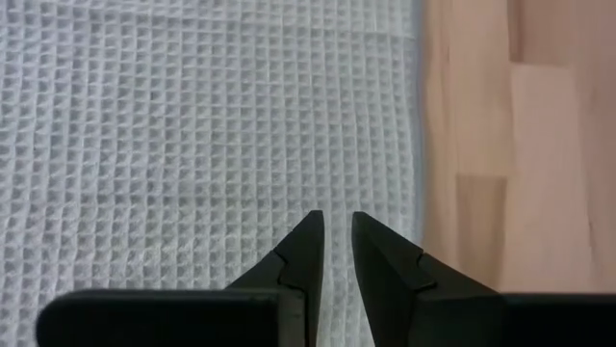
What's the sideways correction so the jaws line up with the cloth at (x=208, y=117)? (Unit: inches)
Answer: Something like 2.4 in left.
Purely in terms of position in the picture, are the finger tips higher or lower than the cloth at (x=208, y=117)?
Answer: The finger tips are lower in the picture.
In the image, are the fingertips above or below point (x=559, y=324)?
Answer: The fingertips appear above point (x=559, y=324) in the image.
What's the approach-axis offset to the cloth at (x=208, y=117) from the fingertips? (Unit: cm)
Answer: Approximately 6.2 cm.
